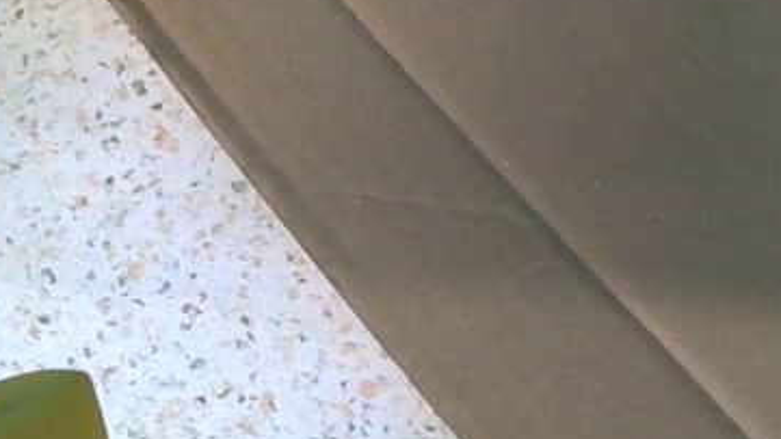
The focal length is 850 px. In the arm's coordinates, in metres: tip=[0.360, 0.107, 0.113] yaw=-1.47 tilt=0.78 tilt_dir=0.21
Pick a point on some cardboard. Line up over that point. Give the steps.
Cardboard: pixel (686, 29)
Going straight down, the gripper lands at: (556, 390)
Gap right in the image ≈ 0.035 m
Gap up in the image ≈ 0.084 m
Image right, in the arm's axes = (cos(yaw), sin(yaw)) = (cos(-1.47), sin(-1.47)) = (0.101, -0.995)
Image up, in the arm's axes = (-sin(yaw), cos(yaw)) = (0.995, 0.101)
Move = gap right × image right + gap up × image up = 0.035 × (0.101, -0.995) + 0.084 × (0.995, 0.101) = (0.087, -0.026) m
Goal = tip + move = (0.360, 0.107) + (0.087, -0.026) = (0.447, 0.081) m
Distance to move = √(0.087² + (-0.026)²) = 0.091 m
Lined up before the move (within 0.02 m)? 0.091 ≥ 0.02, so no
